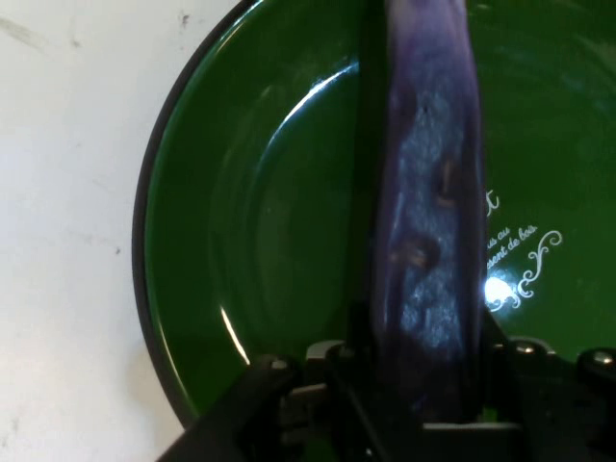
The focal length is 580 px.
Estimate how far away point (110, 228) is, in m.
0.231
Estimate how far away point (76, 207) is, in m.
0.233
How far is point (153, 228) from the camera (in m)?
0.198
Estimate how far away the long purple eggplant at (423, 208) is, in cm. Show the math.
Physical size ≈ 2.9 cm
Endpoints: (378, 206), (485, 211)
Size in pixels = √((485 − 378)² + (211 − 206)²) = 107 px
Distance = focal length × physical size / size in pixels = 580 × 2.9 / 107 = 15.7 cm
